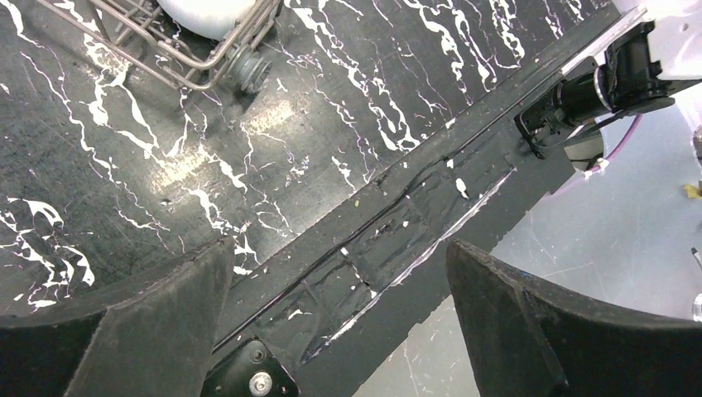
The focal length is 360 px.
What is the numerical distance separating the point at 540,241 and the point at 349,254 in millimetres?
266

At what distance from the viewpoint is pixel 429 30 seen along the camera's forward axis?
1.429ft

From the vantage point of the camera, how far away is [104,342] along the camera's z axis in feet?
0.227

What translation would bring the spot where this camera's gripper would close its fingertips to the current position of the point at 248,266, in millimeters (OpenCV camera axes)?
(-85, 41, 177)

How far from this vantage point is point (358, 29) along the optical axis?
39.9cm

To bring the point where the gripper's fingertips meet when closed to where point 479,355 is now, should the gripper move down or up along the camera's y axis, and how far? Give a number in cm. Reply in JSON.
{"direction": "down", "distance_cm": 3.1}

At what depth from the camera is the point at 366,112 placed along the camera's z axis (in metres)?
0.390

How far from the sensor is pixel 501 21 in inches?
19.07

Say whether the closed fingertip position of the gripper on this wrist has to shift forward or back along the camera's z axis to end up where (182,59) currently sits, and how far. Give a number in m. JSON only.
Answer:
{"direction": "forward", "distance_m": 0.081}

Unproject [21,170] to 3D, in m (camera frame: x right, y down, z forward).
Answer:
(-0.249, -0.024, 0.272)

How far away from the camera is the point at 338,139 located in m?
0.374

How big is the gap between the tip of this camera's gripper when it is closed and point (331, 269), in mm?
215

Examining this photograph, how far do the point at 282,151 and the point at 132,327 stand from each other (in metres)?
0.283

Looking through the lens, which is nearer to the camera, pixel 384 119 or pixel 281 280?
pixel 281 280

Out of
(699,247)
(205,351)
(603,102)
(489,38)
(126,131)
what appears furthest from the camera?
(699,247)

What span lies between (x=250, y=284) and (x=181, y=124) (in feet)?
0.515

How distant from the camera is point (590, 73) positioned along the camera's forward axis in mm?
451

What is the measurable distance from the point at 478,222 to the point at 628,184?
0.304 meters

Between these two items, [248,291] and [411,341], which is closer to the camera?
[248,291]

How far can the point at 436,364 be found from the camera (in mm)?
384

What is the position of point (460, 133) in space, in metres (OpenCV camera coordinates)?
(0.143, -0.084, 0.439)

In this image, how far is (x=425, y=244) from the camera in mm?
399

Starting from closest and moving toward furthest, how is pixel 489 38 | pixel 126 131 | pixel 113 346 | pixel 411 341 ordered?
pixel 113 346
pixel 126 131
pixel 411 341
pixel 489 38

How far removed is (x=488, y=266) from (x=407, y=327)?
29.3 cm

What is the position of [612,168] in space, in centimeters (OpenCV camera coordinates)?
(40.4, -5.1, 53.4)

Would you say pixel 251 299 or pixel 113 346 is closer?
pixel 113 346

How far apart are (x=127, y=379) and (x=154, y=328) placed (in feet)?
0.042
